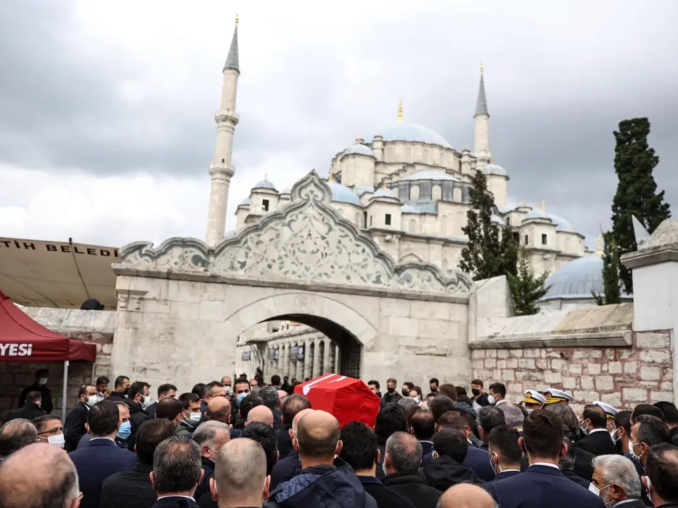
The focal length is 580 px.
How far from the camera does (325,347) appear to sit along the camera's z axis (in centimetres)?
2314

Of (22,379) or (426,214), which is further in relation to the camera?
(426,214)

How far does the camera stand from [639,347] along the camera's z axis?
7592 mm

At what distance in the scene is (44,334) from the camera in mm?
8196

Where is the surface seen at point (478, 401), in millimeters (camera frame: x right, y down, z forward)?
(1881, 2001, 7845)

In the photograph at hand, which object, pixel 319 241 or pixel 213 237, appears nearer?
pixel 319 241

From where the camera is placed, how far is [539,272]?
4910 centimetres

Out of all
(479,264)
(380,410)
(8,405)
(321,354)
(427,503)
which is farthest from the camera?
(321,354)

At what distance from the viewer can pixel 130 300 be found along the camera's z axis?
403 inches

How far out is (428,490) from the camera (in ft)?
10.1

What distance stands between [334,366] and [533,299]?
10.3m

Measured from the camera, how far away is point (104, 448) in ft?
11.9

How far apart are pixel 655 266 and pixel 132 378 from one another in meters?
8.27

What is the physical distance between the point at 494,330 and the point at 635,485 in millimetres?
8548

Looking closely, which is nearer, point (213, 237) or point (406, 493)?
point (406, 493)

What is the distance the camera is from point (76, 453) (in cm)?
360

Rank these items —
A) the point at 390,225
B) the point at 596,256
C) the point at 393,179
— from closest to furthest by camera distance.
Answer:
the point at 596,256
the point at 390,225
the point at 393,179

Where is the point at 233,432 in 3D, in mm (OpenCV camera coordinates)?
(-833, 1407, 4609)

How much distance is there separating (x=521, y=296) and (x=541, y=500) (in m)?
12.8

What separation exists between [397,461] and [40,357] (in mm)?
6446

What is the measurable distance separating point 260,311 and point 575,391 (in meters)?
5.56

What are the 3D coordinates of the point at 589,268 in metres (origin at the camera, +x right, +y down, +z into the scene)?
(14.99, 0.86, 34.67)

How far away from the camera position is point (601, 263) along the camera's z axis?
117ft
